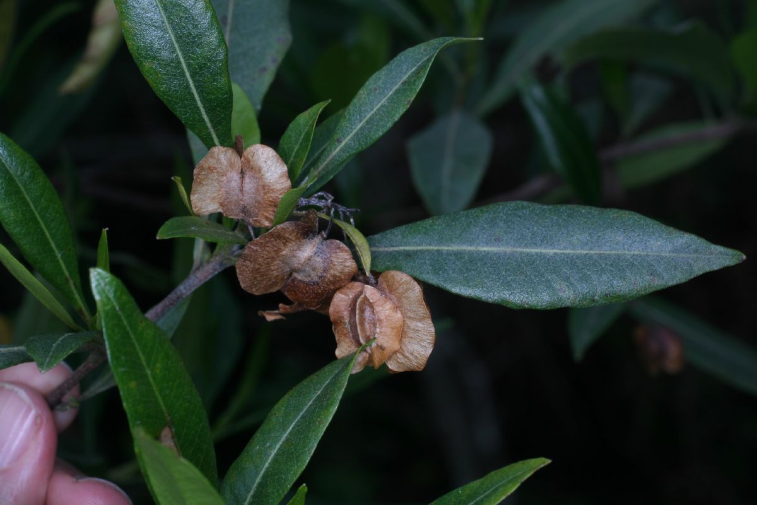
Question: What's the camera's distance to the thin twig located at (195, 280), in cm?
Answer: 19.3 cm

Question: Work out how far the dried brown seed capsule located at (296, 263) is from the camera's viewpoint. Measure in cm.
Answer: 18.3 cm

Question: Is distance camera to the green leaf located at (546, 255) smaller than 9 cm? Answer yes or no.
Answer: No

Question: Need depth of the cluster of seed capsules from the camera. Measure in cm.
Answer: 18.4 cm

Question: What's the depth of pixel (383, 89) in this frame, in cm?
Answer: 19.0 cm

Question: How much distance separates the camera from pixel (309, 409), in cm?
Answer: 18.1 cm

